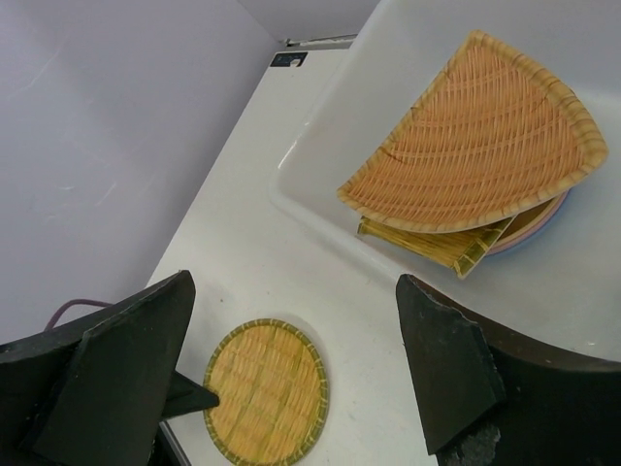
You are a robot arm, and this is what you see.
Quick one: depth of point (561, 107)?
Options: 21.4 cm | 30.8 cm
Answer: 30.8 cm
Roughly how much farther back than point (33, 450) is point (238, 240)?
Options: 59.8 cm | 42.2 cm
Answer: 59.8 cm
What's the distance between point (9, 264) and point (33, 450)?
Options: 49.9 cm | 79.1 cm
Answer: 79.1 cm
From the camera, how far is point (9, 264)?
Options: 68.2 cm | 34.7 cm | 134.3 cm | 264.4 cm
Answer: 68.2 cm
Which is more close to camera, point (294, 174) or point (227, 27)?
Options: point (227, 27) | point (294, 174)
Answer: point (294, 174)
